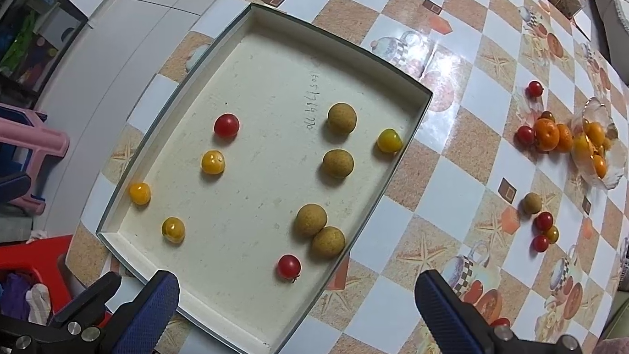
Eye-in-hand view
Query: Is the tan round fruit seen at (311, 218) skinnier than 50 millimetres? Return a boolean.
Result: True
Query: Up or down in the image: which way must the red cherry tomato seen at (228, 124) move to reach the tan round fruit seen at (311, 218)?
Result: Down.
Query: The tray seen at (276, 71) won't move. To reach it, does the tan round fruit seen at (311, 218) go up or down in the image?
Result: Up.
